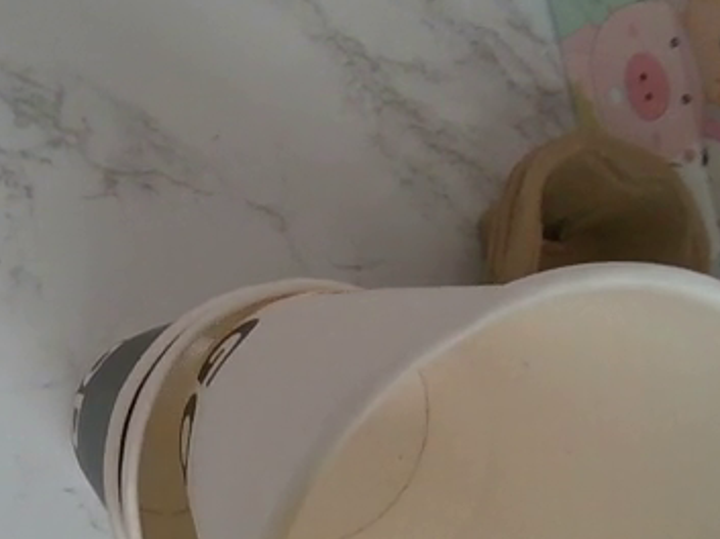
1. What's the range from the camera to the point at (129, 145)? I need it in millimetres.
289
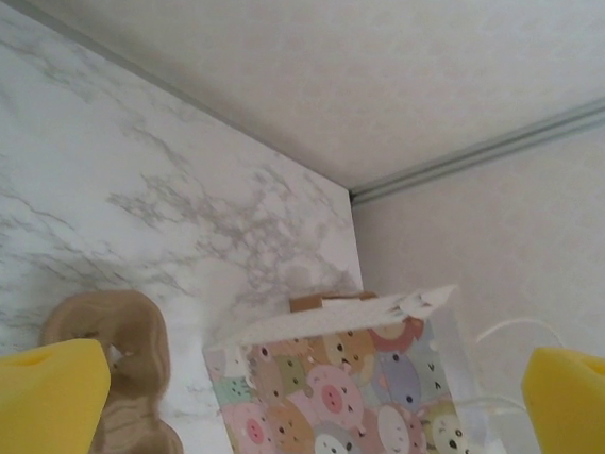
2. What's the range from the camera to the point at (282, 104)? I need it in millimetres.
630
